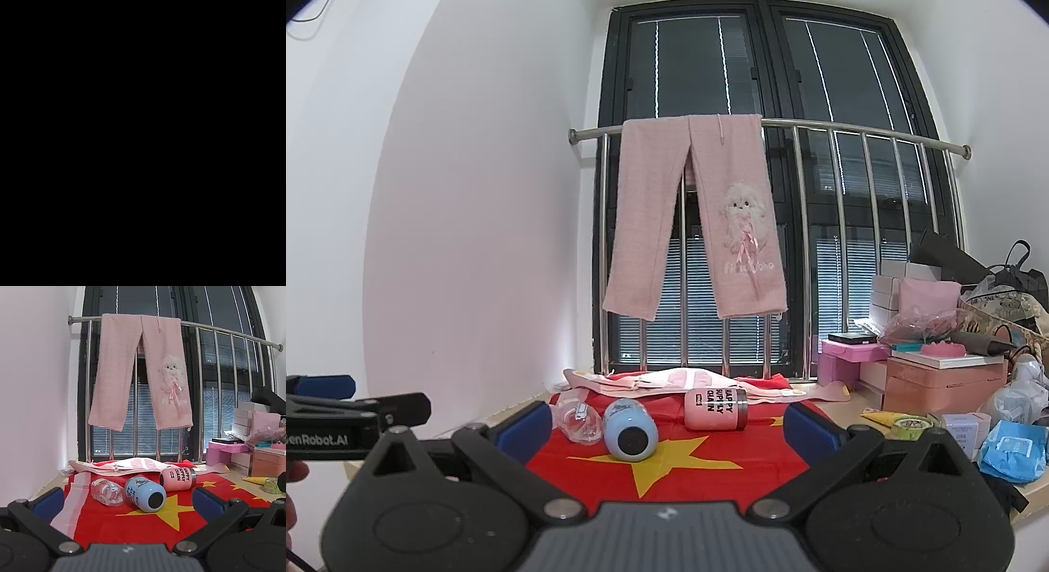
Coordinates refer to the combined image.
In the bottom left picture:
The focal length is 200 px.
The estimated depth of the metal railing at pixel 200,394 from the camera is 1.138 m.
The width across the pink cup at pixel 178,479 works out to 0.084 m.
Measured along its longest side, the pink cup at pixel 178,479 is about 0.128 m.
The distance from the pink cup at pixel 178,479 to the light blue cup at pixel 145,494 is 0.203 m.
Of the light blue cup at pixel 145,494 and the red flag cloth at pixel 157,526, the one sitting further away is the light blue cup.
